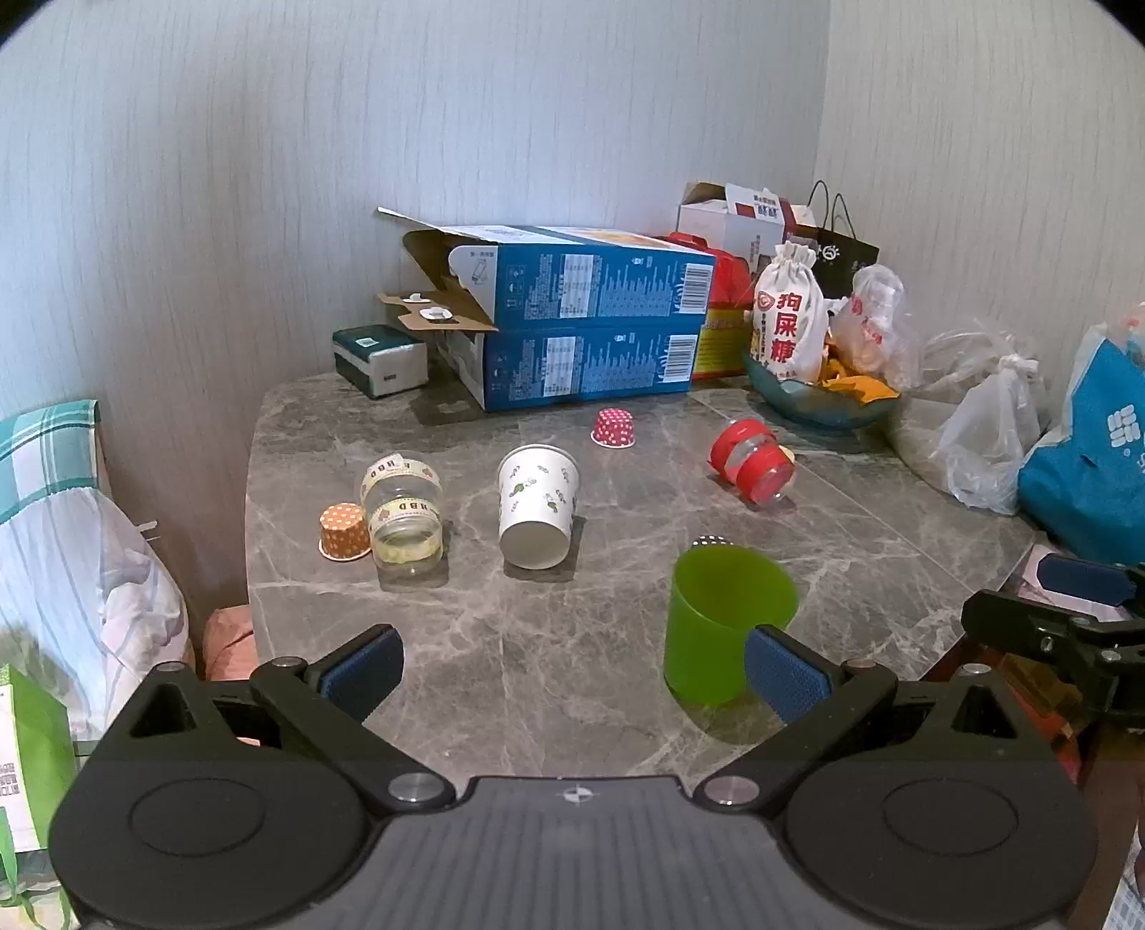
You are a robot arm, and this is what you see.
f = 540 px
After trading the spots of the white patterned paper cup seen at (538, 479) and the green plastic cup seen at (725, 589), which way would the white patterned paper cup seen at (538, 479) have moved in the picture, left or right?

right

If the white patterned paper cup seen at (538, 479) slides right in the image, does the sideways gap between it and the green plastic cup seen at (725, 589) get smaller?

yes

